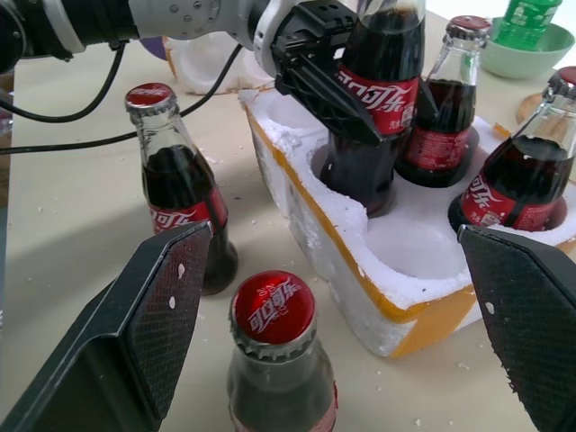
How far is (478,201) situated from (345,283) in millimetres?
111

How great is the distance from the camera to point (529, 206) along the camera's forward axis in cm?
22.6

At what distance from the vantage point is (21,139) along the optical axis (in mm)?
485

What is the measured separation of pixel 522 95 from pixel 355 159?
0.447 meters

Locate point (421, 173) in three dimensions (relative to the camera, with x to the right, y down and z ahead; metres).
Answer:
(0.113, -0.035, 0.290)

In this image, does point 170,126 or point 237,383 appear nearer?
point 237,383

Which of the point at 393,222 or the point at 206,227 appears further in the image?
the point at 393,222

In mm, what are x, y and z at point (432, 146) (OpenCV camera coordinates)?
(115, -54, 272)

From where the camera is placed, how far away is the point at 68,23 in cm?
21.8

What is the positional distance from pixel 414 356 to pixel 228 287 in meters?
0.162

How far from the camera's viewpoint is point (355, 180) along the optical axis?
0.261 metres

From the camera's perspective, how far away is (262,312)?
0.383 ft

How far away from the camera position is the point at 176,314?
7.6 centimetres

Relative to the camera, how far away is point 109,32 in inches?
9.15

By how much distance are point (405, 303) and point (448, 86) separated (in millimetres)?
160

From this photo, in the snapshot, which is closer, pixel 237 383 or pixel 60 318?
pixel 237 383

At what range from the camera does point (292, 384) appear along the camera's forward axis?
0.133m
